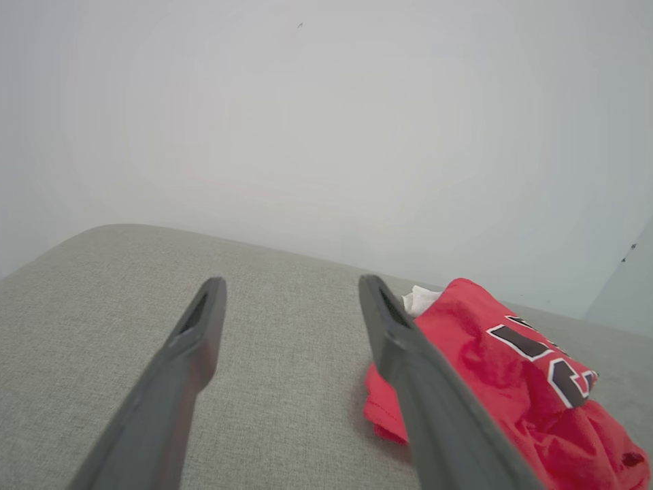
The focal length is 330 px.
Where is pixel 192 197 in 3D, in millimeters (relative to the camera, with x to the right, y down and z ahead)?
(-253, -89, 603)

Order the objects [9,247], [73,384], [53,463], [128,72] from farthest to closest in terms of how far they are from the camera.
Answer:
[9,247], [128,72], [73,384], [53,463]

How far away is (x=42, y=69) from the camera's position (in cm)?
48.6

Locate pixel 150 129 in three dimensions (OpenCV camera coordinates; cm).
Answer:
(-30.5, -20.1, 54.5)

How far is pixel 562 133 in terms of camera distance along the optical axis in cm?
65.6

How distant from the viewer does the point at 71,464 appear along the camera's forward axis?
7.60 inches

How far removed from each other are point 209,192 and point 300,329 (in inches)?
14.70

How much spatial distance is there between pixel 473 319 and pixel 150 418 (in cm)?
30.1

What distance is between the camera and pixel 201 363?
0.078 metres

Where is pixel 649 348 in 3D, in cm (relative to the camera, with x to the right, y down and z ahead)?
(43.2, 13.9, 46.5)

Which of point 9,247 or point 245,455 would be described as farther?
point 9,247

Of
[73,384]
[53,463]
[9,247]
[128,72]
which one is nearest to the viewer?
[53,463]

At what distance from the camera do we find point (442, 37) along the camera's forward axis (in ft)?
1.810

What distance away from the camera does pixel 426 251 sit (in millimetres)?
723

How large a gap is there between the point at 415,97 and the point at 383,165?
0.417 ft

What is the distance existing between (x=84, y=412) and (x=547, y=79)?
801 mm

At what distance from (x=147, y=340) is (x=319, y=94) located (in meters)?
0.462

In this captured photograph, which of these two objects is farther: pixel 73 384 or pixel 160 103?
pixel 160 103

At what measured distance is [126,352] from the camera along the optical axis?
0.267 m

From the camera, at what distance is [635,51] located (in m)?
0.609

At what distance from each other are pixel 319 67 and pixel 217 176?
25.7 cm

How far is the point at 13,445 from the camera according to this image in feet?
0.617

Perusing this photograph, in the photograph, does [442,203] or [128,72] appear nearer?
[128,72]
